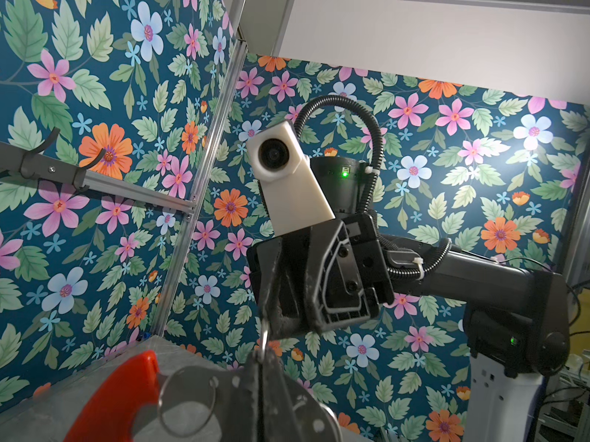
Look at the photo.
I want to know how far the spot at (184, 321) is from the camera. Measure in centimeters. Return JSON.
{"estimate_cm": 78.1}
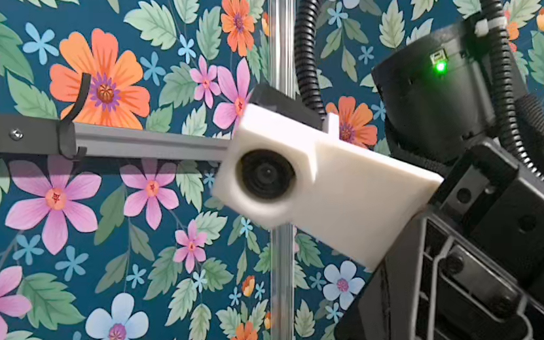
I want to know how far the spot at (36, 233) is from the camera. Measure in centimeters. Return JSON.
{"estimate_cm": 50.8}
